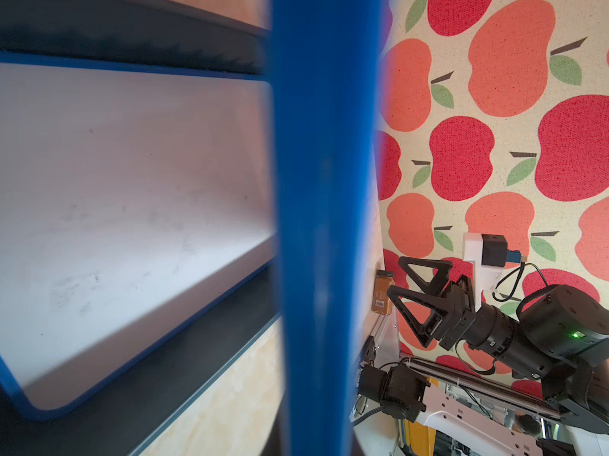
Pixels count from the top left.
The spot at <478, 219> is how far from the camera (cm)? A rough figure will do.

approximately 61 cm

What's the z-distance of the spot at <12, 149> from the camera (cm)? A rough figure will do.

approximately 15 cm

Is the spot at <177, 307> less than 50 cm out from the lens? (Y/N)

Y

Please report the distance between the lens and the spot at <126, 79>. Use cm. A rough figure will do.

approximately 19 cm

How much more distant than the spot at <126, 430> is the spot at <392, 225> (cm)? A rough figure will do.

approximately 58 cm

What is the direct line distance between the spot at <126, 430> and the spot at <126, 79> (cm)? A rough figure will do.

approximately 23 cm

